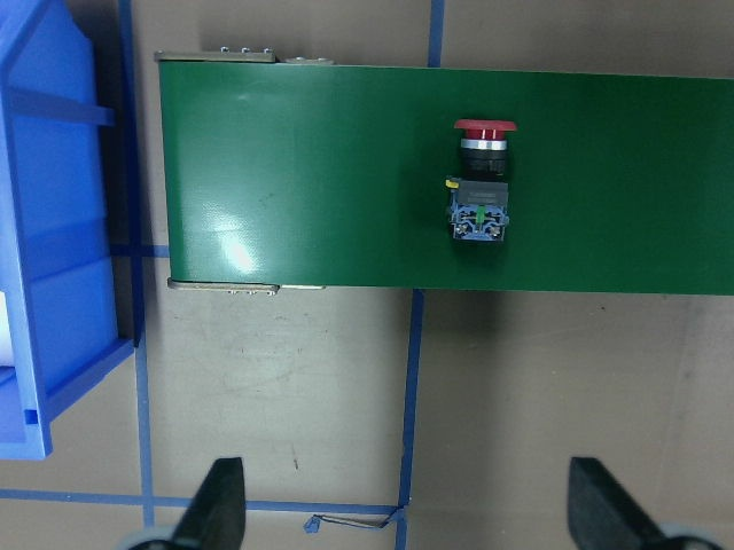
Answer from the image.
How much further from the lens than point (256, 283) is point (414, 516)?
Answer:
4.8 inches
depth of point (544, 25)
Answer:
16.1 inches
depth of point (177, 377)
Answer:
18.6 inches
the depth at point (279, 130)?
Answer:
14.2 inches
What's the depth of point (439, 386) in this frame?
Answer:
18.7 inches
